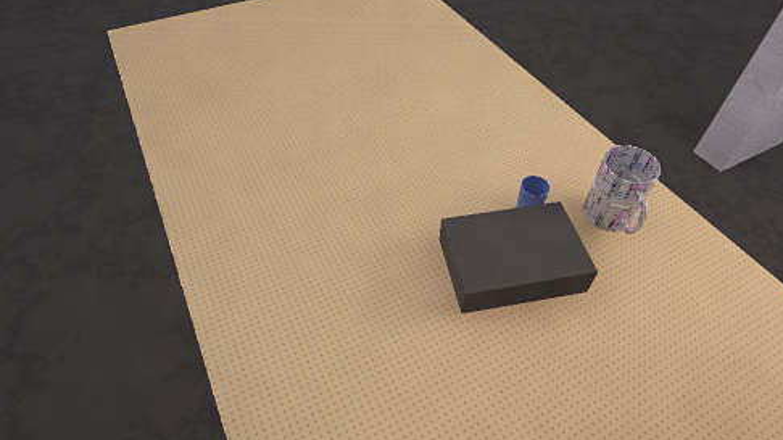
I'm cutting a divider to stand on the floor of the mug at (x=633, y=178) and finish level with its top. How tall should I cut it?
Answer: 115 mm
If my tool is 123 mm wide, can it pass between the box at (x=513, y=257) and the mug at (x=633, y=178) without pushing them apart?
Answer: no
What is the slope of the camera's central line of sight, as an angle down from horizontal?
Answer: 49°
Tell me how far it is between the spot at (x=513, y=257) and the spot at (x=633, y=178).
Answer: 286 mm
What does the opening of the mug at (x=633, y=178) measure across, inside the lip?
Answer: 86 mm
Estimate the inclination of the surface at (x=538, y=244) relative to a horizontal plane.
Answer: 0°
